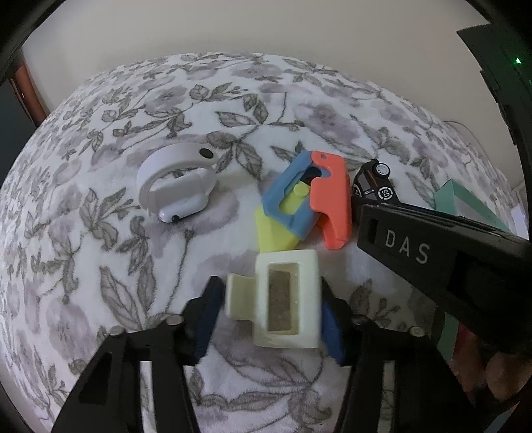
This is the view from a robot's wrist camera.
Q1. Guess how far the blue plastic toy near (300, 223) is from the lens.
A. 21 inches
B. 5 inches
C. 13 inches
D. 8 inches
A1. B

